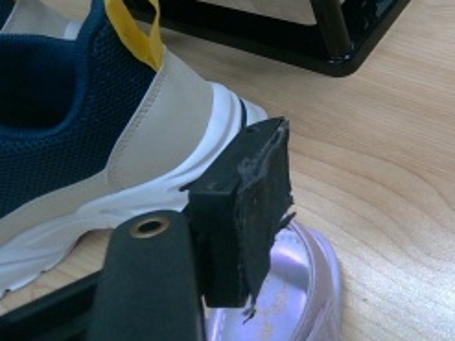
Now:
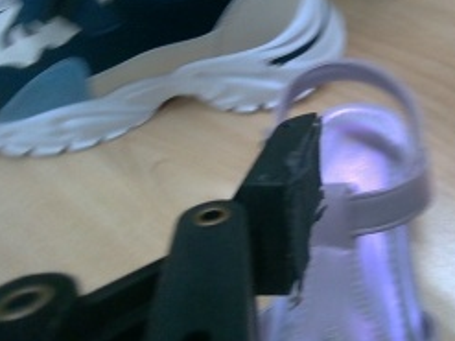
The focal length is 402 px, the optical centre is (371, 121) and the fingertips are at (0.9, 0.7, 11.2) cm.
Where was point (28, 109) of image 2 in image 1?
out of view
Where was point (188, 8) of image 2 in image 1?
[70, 151]
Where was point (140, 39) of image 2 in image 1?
[22, 189]
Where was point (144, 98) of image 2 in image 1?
[52, 239]
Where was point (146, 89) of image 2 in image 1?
[50, 231]
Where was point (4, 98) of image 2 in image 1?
out of view
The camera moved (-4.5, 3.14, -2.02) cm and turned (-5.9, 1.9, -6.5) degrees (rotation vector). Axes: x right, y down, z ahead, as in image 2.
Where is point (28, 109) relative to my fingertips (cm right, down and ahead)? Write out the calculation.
Match in image 1: out of view, so can't triangulate
Depth by eye: about 19.3 cm
Right of the camera = (x - centre x) * depth / focal length = (28 - 371) * 19.3 / 402 = -16.5 cm
Down from the camera = (y - centre y) * depth / focal length = (109 - 121) * 19.3 / 402 = -0.6 cm
Offset = (right, down, depth) - fingertips = (-16.5, -0.6, 19.3) - (0.9, 0.7, 11.2) = (-17.4, -1.3, 8.1) cm
Between the fingers? no
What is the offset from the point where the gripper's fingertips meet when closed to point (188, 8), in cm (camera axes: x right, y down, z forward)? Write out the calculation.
Match in image 1: (70, 151)
Lens distortion: small
Corrected for the turn = (70, 151) rotated by (5.9, -1.9, 6.5) degrees = (49, 74)
Disparity in x = 49 - 188 = -139 px
Pixels from centre = 49 - 371 = -322 px
Depth = (focal length * move right - pixels from centre * move ahead) / disparity = (402 * (-4.5) - (-322) * (-2.02)) / (-139) = (-1809 - 650.44) / (-139) = -2459.44 / (-139) = 17.7 cm
Right of the camera = (x - centre x) * depth / focal length = (188 - 371) * 17.7 / 402 = -8.1 cm
Down from the camera = (y - centre y) * depth / focal length = (8 - 121) * 17.7 / 402 = -5.0 cm
Offset = (right, down, depth) - fingertips = (-8.1, -5.0, 17.7) - (0.9, 0.7, 11.2) = (-9.0, -5.7, 6.5) cm
Between the fingers? no
